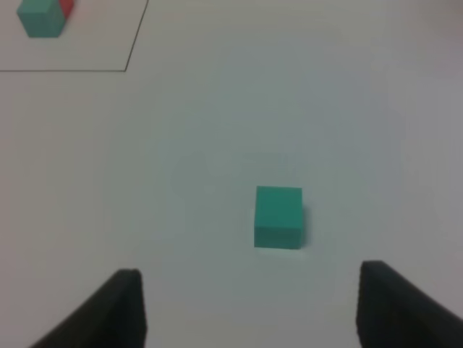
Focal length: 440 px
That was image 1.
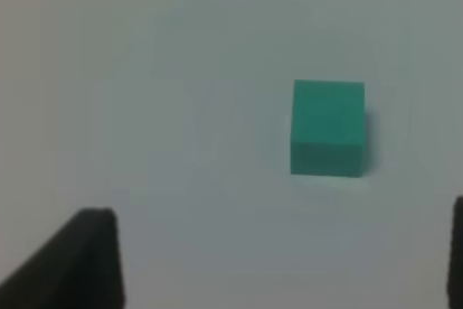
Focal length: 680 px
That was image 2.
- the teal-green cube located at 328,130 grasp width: 0.04 m
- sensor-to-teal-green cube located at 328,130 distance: 0.37 m
